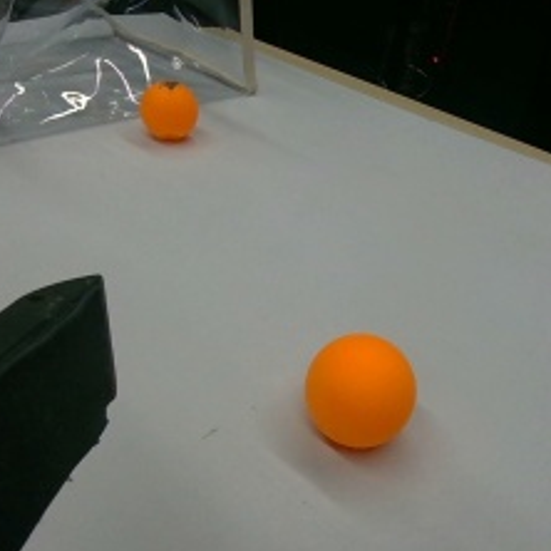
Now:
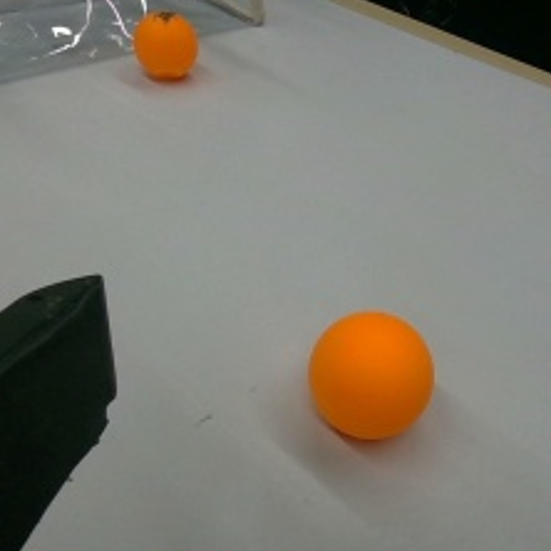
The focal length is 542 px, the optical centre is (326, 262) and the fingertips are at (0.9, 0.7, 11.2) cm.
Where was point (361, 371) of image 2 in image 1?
[353, 385]
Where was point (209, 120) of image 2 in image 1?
[208, 175]
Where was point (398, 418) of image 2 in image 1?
[386, 428]
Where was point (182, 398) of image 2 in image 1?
[185, 414]
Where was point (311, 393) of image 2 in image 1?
[306, 407]
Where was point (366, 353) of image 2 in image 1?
[357, 369]
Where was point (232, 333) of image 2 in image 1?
[232, 358]
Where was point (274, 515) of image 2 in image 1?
[274, 515]
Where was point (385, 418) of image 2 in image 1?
[374, 428]
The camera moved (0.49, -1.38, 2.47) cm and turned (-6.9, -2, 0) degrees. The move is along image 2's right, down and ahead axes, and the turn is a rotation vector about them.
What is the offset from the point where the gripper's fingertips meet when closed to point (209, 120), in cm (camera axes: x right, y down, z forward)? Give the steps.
In image 1: (208, 175)
Lens distortion: small
Without the rotation = (208, 175) rotated by (6.9, 2, 0) degrees = (225, 107)
Disparity in x = 225 - 209 = 16 px
Pixels from centre = 225 - 326 = -101 px
Depth = (focal length * move right - pixels from centre * move ahead) / disparity = (542 * 0.49 - (-101) * 2.47) / 16 = (265.58 - (-249.47)) / 16 = 515.05 / 16 = 32.2 cm
Right of the camera = (x - centre x) * depth / focal length = (209 - 326) * 32.2 / 542 = -7.0 cm
Down from the camera = (y - centre y) * depth / focal length = (120 - 262) * 32.2 / 542 = -8.4 cm
From the fingertips = (right, down, depth) - fingertips = (-7.0, -8.4, 32.2) - (0.9, 0.7, 11.2) = (-7.9, -9.1, 21.0) cm
Between the fingers? no
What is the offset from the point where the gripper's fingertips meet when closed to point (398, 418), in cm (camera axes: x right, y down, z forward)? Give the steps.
In image 1: (386, 428)
Lens distortion: small
Without the rotation = (386, 428) rotated by (6.9, 2, 0) degrees = (403, 359)
Disparity in y = 359 - 418 = -59 px
Pixels from centre = 359 - 262 = 97 px
Depth = (focal length * move down - pixels from centre * move ahead) / disparity = (542 * (-1.38) - 97 * 2.47) / (-59) = (-747.96 - 239.59) / (-59) = -987.55 / (-59) = 16.7 cm
Right of the camera = (x - centre x) * depth / focal length = (398 - 326) * 16.7 / 542 = 2.2 cm
Down from the camera = (y - centre y) * depth / focal length = (418 - 262) * 16.7 / 542 = 4.8 cm
From the fingertips = (right, down, depth) - fingertips = (2.2, 4.8, 16.7) - (0.9, 0.7, 11.2) = (1.3, 4.1, 5.5) cm
Between the fingers? no
